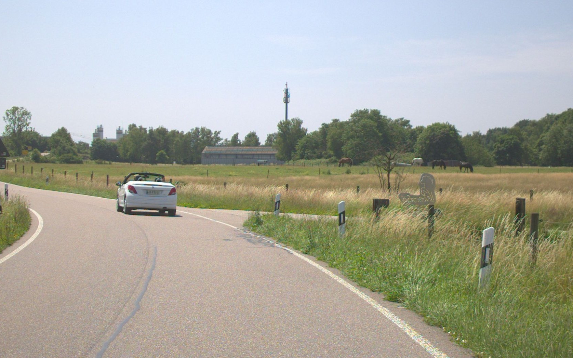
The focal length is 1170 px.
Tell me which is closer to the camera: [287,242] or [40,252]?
[40,252]

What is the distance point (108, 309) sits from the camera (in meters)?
14.0

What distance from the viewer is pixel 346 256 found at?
20.2m

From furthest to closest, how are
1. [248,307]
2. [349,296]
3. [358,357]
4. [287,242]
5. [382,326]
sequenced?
[287,242]
[349,296]
[248,307]
[382,326]
[358,357]

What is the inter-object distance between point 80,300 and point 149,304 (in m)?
1.22

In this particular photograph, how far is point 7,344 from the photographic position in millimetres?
11376

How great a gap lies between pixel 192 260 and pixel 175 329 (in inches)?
387

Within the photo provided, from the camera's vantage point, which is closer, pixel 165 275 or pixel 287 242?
pixel 165 275

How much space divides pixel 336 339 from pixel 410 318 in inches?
84.6

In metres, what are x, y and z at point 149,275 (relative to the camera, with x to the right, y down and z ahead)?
(-2.16, 1.52, 18.47)

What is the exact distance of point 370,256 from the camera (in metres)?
20.3

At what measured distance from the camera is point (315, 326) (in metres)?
12.5

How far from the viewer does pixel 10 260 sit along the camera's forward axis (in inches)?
880

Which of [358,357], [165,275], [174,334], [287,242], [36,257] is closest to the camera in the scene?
[358,357]

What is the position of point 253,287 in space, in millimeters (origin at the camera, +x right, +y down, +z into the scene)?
(-473, 1556, 16859)

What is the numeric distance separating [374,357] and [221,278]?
318 inches

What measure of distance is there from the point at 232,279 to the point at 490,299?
6.19 metres

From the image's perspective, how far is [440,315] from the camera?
489 inches

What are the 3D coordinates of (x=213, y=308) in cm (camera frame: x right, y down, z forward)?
(-87, 154, 1399)

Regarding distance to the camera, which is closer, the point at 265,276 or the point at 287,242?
the point at 265,276

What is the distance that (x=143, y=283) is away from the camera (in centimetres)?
1720

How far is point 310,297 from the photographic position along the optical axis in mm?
15673

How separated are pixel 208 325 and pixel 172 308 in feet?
5.25
